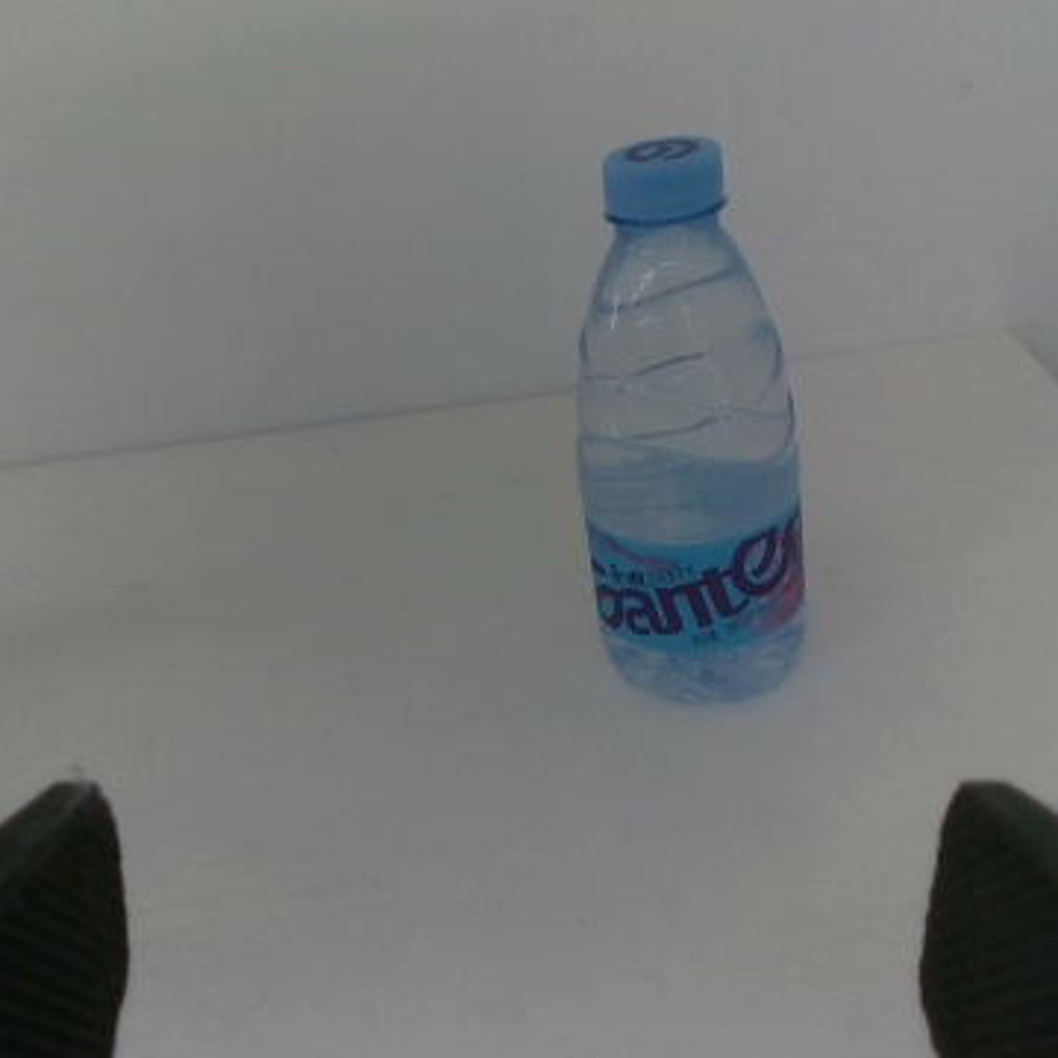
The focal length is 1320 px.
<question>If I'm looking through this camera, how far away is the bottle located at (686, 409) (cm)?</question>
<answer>~36.7 cm</answer>
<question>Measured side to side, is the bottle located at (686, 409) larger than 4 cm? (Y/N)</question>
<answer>Y</answer>
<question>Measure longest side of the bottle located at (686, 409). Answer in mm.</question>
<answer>~165 mm</answer>
